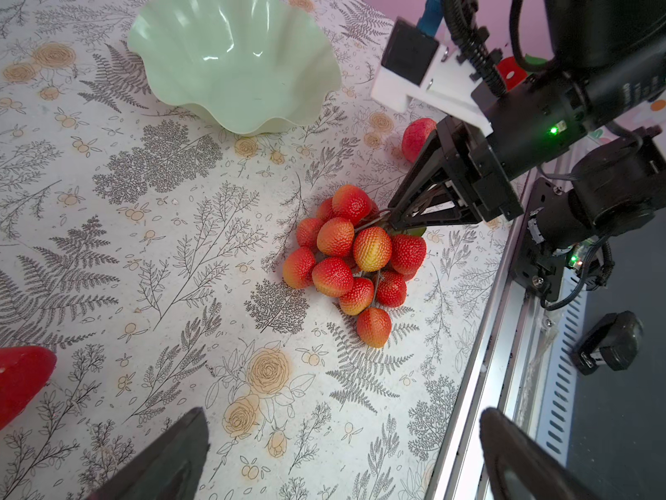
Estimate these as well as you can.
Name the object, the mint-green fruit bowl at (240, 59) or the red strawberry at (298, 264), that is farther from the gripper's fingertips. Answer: the mint-green fruit bowl
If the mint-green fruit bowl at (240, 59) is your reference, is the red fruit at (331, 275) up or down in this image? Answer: down
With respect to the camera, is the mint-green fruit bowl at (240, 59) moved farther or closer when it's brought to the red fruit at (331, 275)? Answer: closer
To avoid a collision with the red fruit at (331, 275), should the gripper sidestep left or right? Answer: right
